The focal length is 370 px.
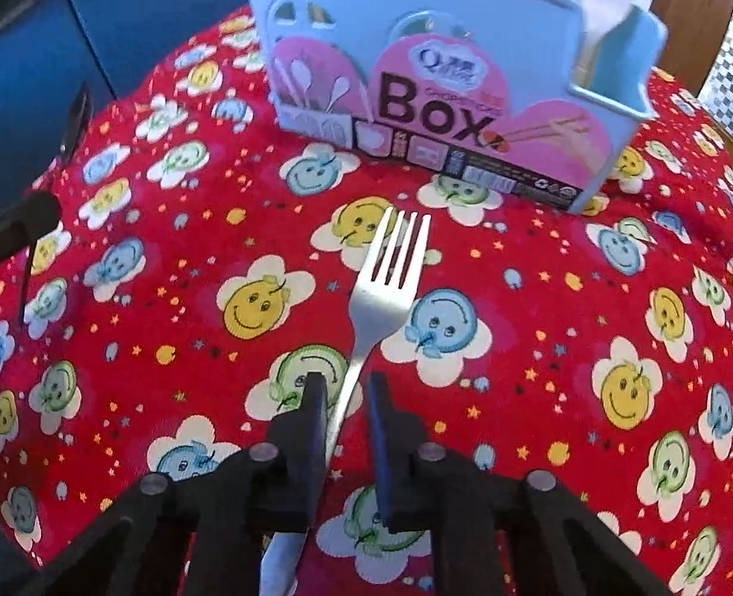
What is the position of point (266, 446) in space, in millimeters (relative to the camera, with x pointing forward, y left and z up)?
(79, 23, -35)

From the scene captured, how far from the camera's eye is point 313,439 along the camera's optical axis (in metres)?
0.089

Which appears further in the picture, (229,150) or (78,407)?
(229,150)

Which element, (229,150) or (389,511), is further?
(229,150)

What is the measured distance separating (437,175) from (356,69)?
0.067m

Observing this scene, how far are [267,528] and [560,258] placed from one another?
6.09 inches

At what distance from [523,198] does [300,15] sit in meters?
0.137

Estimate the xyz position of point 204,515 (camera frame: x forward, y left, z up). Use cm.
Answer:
(5.7, 3.1, -4.3)

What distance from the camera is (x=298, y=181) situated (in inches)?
6.76

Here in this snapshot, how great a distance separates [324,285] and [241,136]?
0.115 metres

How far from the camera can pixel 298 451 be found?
0.084 meters

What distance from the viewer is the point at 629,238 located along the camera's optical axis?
0.156 m

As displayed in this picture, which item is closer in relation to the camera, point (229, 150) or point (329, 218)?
point (329, 218)

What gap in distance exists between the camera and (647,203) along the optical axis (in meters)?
0.183

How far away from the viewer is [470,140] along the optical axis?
0.496 ft

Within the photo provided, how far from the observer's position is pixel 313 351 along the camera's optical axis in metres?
0.134

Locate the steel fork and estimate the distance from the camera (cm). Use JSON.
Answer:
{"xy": [390, 281], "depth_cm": 14.6}

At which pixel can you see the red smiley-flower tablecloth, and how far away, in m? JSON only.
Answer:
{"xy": [200, 210], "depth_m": 0.167}

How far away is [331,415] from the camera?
4.84 inches
